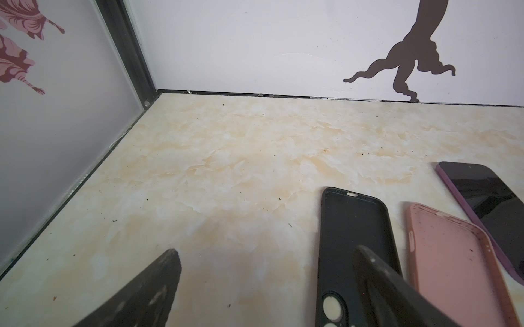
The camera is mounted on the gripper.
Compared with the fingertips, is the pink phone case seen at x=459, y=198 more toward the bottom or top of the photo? Top.
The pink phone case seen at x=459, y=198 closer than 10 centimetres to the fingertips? No.
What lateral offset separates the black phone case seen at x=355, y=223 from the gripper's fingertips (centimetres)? 10.5 centimetres right.
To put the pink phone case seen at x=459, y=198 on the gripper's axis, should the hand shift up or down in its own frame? Down.
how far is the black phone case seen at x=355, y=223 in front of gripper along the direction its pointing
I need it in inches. Approx. 3.6 inches.
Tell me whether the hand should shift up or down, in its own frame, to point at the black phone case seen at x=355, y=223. Down.
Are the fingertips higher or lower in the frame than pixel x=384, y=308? Higher.
